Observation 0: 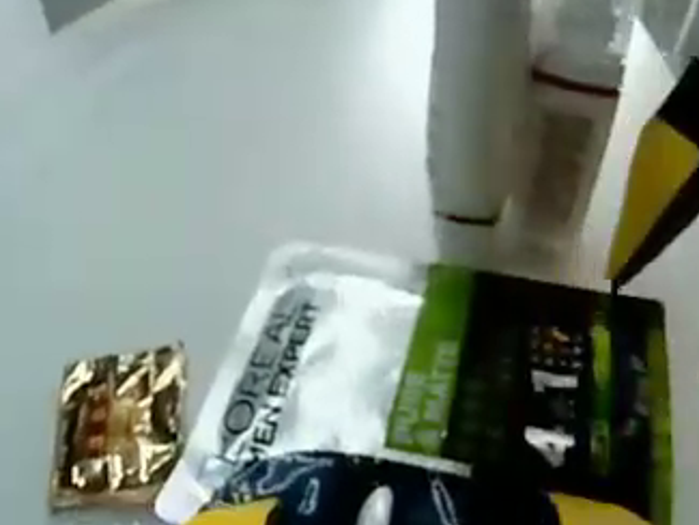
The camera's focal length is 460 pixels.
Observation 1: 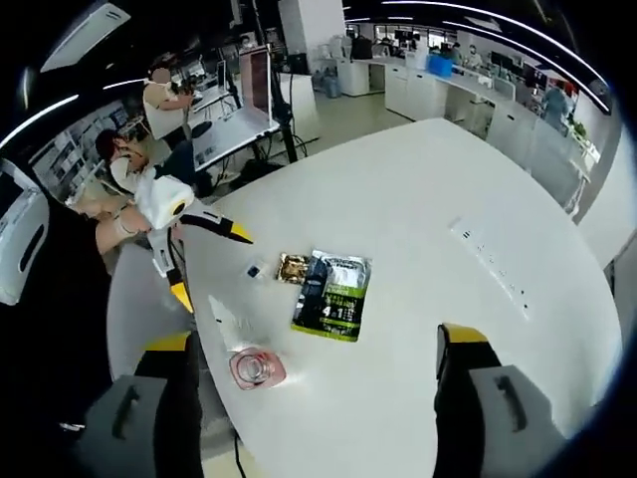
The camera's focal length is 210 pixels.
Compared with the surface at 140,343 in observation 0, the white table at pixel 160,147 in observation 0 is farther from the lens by 4 inches.
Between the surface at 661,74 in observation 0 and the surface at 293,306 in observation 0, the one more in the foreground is the surface at 293,306 in observation 0.
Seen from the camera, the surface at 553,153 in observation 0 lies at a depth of 5 inches.
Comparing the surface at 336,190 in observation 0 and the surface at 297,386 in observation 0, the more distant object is the surface at 336,190 in observation 0.
